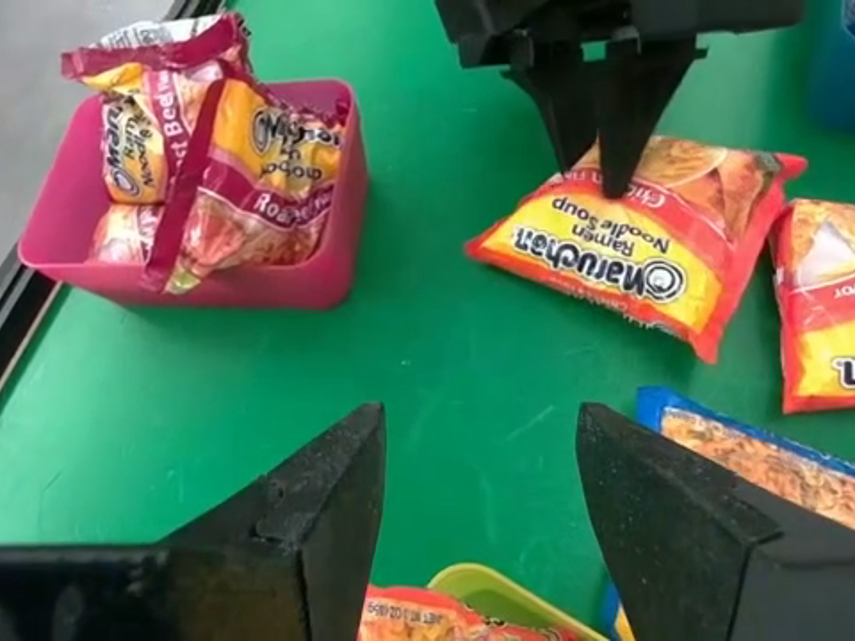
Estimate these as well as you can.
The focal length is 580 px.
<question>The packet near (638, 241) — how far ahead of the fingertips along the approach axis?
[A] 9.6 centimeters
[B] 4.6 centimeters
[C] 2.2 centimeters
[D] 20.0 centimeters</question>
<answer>D</answer>
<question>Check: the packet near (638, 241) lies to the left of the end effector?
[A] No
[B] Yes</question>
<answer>A</answer>
